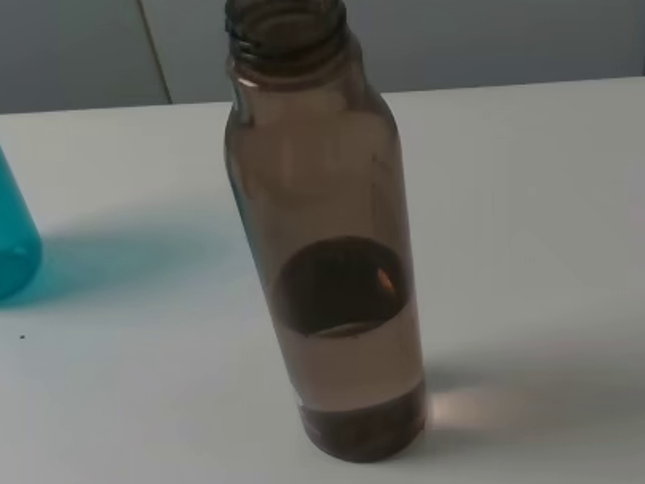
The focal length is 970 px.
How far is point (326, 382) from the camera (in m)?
0.410
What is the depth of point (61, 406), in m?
0.484
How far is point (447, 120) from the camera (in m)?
0.640
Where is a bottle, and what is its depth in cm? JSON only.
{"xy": [312, 138], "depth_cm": 32.5}
